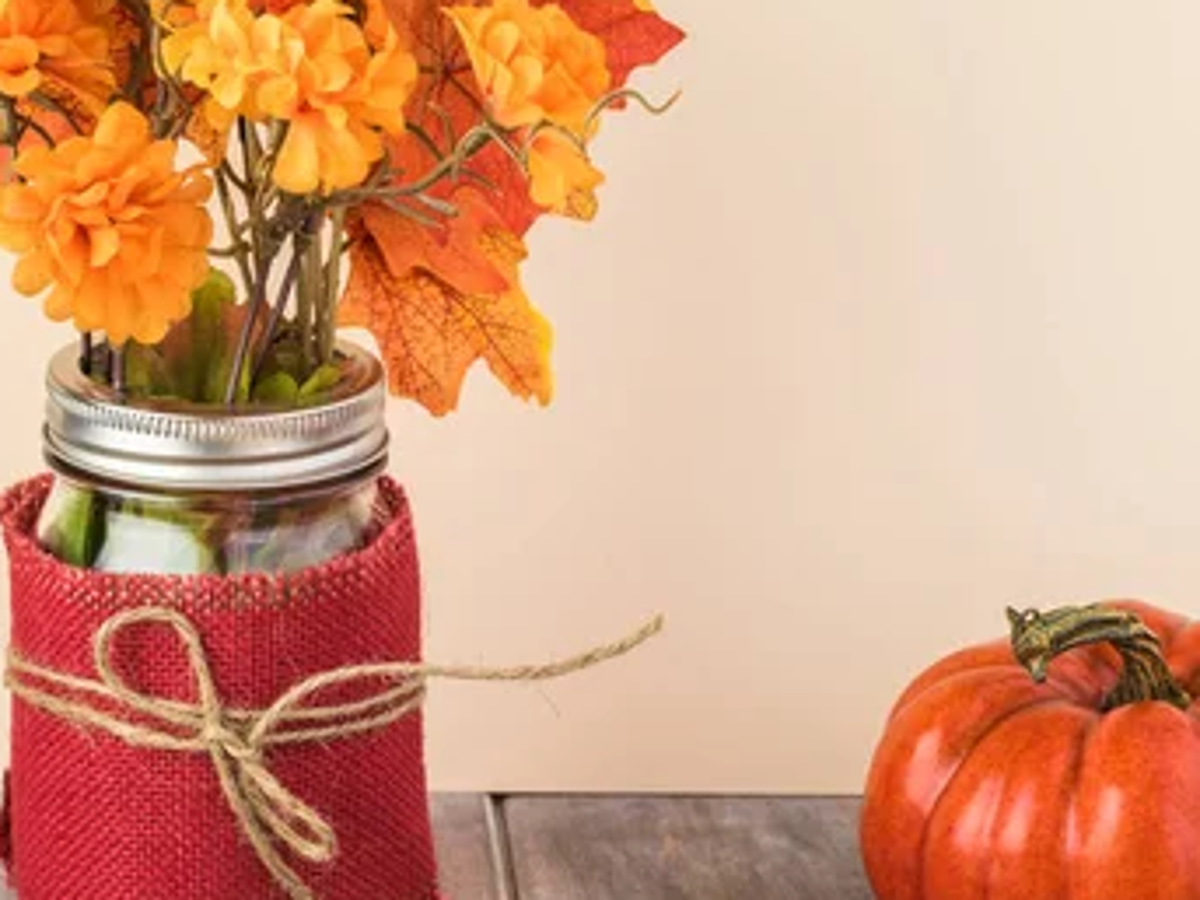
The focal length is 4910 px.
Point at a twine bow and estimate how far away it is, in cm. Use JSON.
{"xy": [257, 726], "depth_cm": 122.9}
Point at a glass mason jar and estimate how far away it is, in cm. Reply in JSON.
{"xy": [211, 478], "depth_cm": 122.9}
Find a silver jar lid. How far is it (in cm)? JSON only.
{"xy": [215, 432], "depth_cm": 122.2}
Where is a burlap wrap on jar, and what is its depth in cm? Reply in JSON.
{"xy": [173, 800], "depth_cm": 125.2}
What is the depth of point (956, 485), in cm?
147.4
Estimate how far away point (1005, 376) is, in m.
1.46
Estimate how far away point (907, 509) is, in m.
1.48
